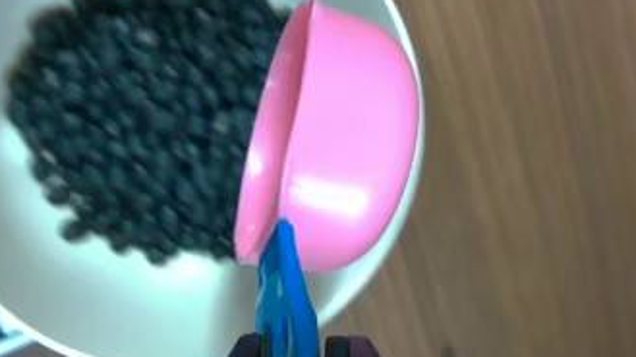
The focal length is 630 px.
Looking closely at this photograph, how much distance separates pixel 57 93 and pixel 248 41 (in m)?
0.076

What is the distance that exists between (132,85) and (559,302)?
30.8 cm

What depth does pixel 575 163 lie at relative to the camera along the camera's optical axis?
40.1 centimetres

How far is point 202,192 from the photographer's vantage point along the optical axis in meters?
0.258

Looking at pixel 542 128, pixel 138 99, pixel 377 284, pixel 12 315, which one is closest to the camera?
pixel 12 315

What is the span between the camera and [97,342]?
21.2 centimetres

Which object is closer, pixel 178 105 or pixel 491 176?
pixel 178 105

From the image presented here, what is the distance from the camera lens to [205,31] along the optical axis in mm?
244

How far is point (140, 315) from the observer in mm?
239

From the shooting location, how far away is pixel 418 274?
1.210 ft

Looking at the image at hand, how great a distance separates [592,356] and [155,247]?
31.5 centimetres

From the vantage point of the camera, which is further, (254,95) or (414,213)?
(414,213)

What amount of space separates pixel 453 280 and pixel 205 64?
0.210 meters

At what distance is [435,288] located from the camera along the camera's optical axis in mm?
374

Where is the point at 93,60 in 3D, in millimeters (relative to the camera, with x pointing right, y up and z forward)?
(-86, 45, 237)

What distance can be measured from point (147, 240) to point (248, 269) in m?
0.043

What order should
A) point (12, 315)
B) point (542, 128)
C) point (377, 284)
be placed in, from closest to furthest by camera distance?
point (12, 315) < point (377, 284) < point (542, 128)

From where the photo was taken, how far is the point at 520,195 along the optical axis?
38.8cm

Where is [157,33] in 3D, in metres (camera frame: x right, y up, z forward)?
(-0.063, 0.057, 0.241)

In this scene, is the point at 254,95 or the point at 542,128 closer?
the point at 254,95

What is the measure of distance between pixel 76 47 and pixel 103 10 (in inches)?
0.70

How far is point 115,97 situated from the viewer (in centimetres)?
24.0

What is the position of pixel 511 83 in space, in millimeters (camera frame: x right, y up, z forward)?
(116, 57, 374)
